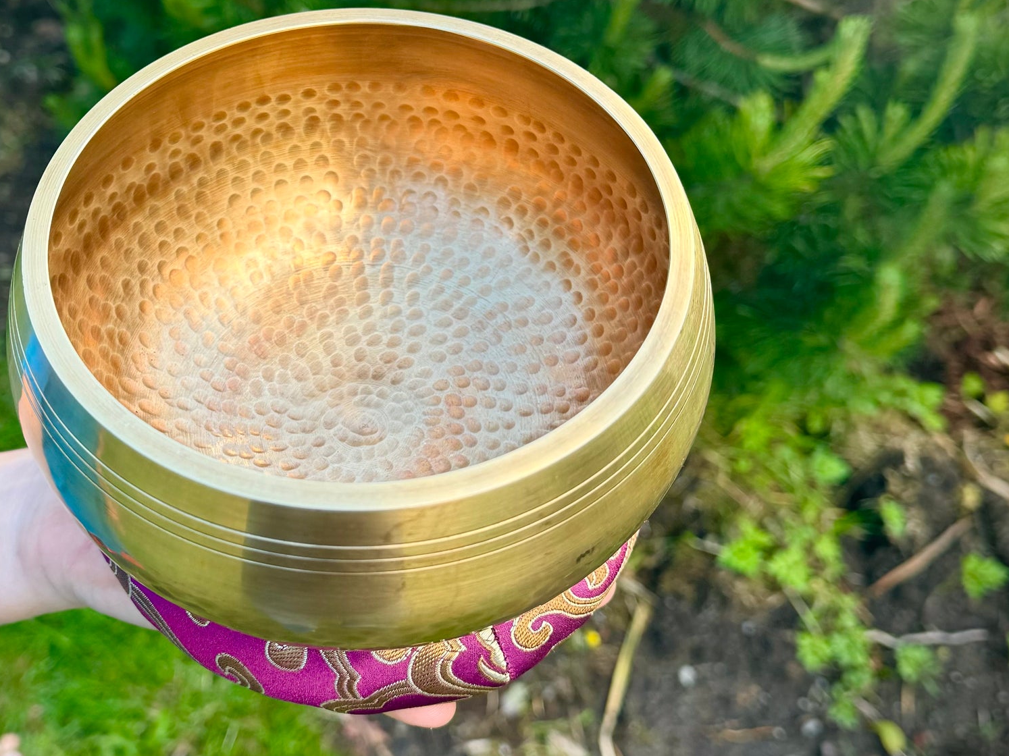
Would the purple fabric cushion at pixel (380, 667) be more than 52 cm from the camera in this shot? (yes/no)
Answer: no
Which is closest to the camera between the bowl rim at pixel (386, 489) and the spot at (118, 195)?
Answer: The bowl rim at pixel (386, 489) is the nearer one.
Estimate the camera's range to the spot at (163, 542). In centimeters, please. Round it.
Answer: Roughly 35 cm from the viewpoint.
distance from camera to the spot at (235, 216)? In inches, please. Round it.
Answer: I'd estimate 18 in.
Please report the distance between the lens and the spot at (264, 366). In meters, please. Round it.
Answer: About 0.44 m.
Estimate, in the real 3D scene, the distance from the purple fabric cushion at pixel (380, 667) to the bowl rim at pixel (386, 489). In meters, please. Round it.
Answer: Somewhere around 0.09 m.
